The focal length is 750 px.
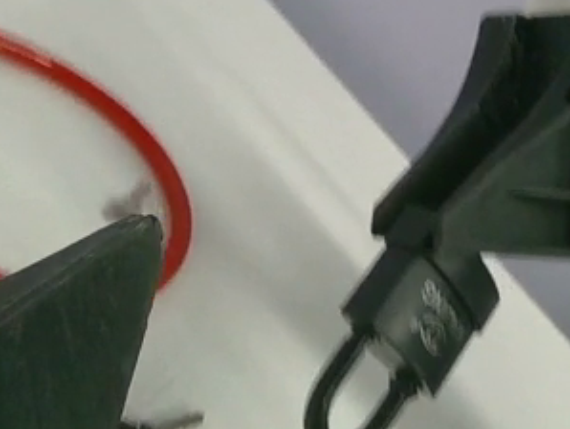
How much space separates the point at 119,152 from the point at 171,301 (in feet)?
0.338

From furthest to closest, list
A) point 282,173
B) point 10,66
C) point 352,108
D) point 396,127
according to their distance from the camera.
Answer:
1. point 396,127
2. point 352,108
3. point 282,173
4. point 10,66

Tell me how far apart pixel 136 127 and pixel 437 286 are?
27.2 centimetres

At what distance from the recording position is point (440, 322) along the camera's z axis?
26.3 cm

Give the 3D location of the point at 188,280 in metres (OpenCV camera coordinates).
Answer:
(-0.053, 0.036, 0.438)

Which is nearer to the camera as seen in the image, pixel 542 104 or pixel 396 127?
pixel 542 104

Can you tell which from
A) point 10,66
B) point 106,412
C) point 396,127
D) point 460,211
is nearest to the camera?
point 106,412

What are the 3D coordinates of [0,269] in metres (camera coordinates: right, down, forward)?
(-0.130, 0.024, 0.374)

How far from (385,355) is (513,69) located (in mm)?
132

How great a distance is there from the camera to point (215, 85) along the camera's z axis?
0.574m

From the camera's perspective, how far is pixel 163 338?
40.4cm

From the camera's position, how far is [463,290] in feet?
0.871

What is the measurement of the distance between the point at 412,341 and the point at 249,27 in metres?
0.462

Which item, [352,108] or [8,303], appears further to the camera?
[352,108]

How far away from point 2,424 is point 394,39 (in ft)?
2.190

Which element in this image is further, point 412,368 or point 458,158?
point 458,158

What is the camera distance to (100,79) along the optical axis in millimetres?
500

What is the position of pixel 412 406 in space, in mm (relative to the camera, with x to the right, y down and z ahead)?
(82, 123, 484)

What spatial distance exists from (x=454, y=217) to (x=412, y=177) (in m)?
0.034

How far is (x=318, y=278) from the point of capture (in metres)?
0.507

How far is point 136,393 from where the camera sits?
0.376 m

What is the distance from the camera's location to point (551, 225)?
0.901 feet

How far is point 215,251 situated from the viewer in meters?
0.464
